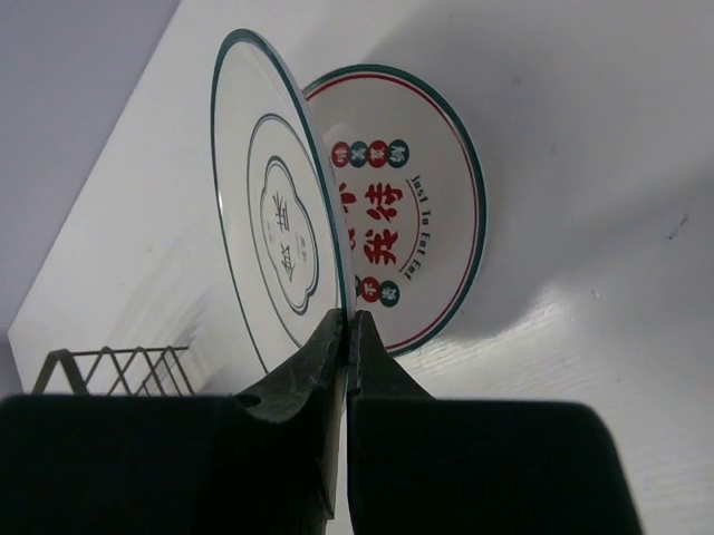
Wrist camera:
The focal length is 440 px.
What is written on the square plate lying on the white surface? That plate is round, not square; it reads "Just To Eat Eat" beside Chinese characters.
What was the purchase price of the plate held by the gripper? The photo cannot show that.
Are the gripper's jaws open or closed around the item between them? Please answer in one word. Closed
How far apart, point to point, are the white teal-rimmed plate @ x=273, y=223 and the surface at x=202, y=356? (Unit: mm) Roughly 248 millimetres.
